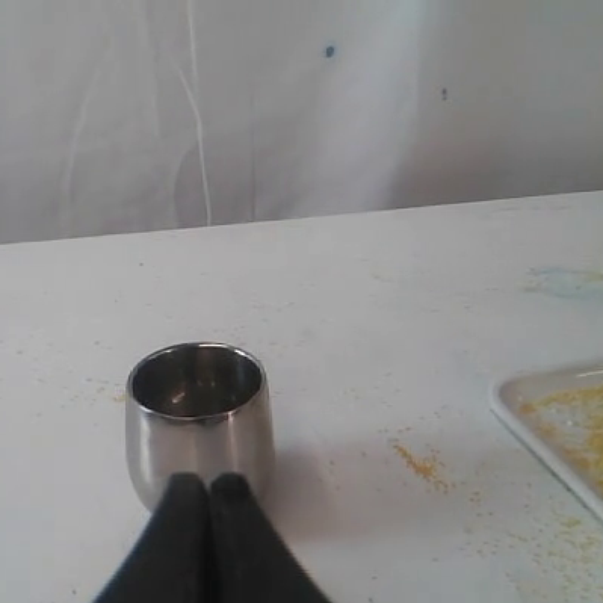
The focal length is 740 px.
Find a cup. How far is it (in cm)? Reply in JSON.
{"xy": [197, 396], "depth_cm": 38.6}
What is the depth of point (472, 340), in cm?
51.2
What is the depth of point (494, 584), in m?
0.329
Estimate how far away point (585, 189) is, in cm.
78.9
